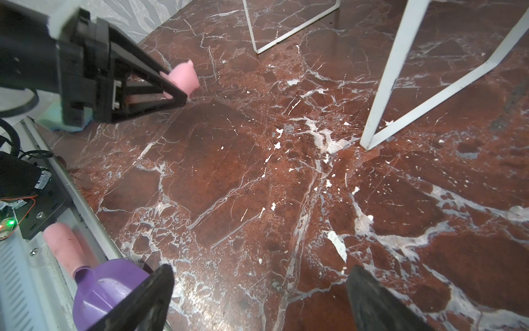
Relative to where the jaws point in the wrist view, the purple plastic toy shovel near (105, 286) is 3.9 in down.
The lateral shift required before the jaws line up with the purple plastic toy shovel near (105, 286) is 6.1 in left.
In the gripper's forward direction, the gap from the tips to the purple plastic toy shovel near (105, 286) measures 2.3 in.
